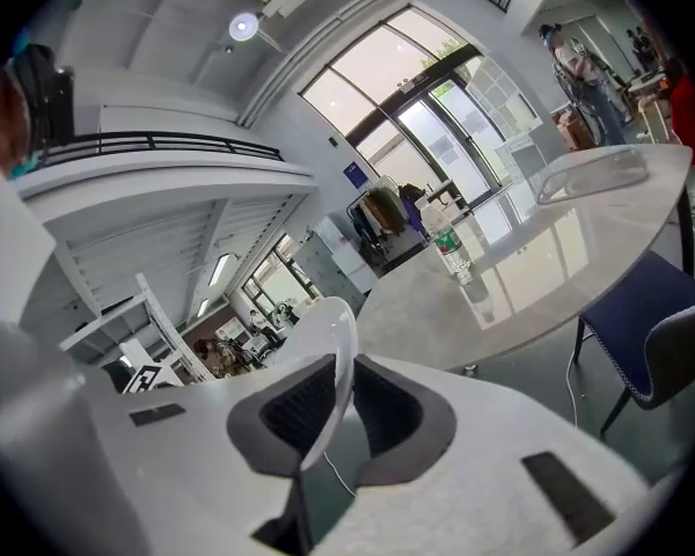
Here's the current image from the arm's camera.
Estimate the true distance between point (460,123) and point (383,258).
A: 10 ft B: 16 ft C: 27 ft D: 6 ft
A
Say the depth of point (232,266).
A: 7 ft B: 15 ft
B
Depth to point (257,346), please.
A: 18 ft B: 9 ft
A
